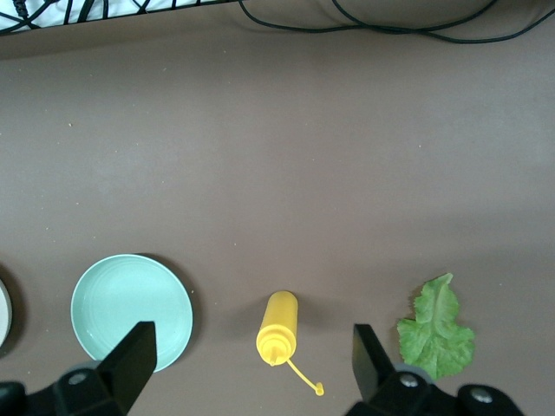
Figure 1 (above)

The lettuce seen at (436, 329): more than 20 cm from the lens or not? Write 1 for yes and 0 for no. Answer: 1
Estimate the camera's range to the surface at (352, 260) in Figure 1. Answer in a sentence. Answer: The surface at (352, 260) in Figure 1 sits 52.1 cm from the camera.
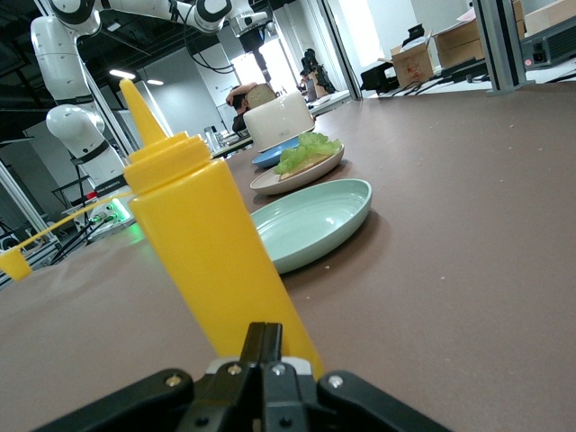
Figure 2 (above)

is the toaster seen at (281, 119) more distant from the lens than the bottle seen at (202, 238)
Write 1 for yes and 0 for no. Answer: 1
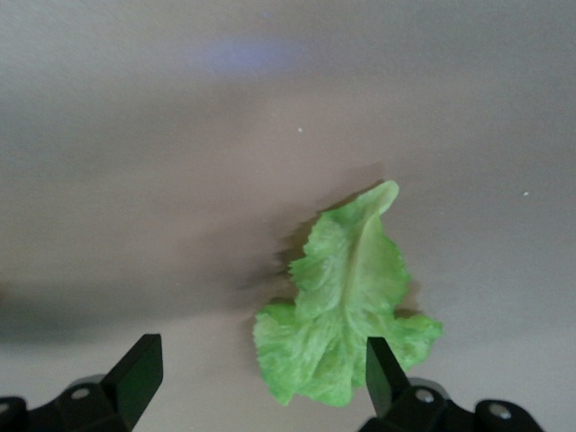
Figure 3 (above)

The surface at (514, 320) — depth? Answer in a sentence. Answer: In camera coordinates, the surface at (514, 320) has a depth of 24.5 cm.
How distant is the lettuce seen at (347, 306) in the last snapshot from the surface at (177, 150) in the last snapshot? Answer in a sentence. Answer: The vector from the surface at (177, 150) in the last snapshot to the lettuce seen at (347, 306) in the last snapshot has a length of 12.3 cm.
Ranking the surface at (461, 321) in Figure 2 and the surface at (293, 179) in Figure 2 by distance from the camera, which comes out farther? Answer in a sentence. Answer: From the camera's viewpoint, the farther of the surface at (461, 321) in Figure 2 and the surface at (293, 179) in Figure 2 is the surface at (293, 179) in Figure 2.
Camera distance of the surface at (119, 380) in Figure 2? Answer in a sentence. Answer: From where the picture was taken, the surface at (119, 380) in Figure 2 is about 28.6 cm away.
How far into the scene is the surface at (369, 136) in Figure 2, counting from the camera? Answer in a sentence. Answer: Seen from the camera, the surface at (369, 136) in Figure 2 lies at a depth of 78.1 cm.
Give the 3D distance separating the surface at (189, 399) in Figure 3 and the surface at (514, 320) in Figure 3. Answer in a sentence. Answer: The direct distance between the surface at (189, 399) in Figure 3 and the surface at (514, 320) in Figure 3 works out to 24.2 cm.
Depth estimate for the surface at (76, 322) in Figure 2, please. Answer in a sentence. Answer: Along the camera's viewing axis, the surface at (76, 322) in Figure 2 is 46.3 cm out.
